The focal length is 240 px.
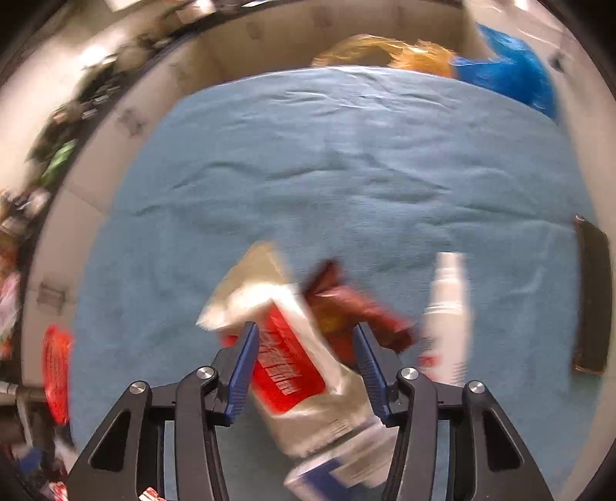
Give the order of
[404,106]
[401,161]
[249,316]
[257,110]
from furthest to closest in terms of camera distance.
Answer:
1. [257,110]
2. [404,106]
3. [401,161]
4. [249,316]

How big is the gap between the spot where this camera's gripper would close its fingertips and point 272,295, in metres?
0.028

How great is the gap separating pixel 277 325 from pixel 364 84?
11.91 inches

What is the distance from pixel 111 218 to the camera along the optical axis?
25.8 centimetres

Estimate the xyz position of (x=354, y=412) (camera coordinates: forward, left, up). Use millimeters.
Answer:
(103, -26, -75)

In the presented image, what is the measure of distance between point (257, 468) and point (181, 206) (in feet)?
0.841

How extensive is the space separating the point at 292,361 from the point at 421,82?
0.358 meters

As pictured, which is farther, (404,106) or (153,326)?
(404,106)

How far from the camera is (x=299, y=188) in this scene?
0.196 meters

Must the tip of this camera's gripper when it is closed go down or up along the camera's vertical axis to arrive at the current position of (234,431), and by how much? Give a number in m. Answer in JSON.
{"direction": "down", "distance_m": 0.089}

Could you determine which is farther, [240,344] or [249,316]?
[249,316]

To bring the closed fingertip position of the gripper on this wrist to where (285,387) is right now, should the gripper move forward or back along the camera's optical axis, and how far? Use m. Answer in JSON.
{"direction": "back", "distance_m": 0.021}

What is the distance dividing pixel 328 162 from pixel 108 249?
0.299m

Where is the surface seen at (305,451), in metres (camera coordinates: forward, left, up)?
(0.100, -0.001, -0.101)

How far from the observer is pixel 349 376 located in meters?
0.110

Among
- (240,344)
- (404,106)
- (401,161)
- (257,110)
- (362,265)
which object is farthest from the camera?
(257,110)

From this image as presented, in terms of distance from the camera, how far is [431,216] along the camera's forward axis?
163 mm

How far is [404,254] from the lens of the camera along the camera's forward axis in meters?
0.160

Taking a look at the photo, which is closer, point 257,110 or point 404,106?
point 404,106

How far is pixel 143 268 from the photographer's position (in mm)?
210

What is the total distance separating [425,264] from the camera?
0.154 m

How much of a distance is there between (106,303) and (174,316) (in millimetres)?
129

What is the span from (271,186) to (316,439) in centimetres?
19.7

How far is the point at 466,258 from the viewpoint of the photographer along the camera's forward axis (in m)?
0.147

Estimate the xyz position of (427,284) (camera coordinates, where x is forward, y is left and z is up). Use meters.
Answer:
(0.149, -0.086, -0.013)

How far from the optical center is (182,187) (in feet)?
0.767

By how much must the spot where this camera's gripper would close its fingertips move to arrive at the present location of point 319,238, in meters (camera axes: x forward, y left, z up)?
(0.048, -0.010, 0.058)
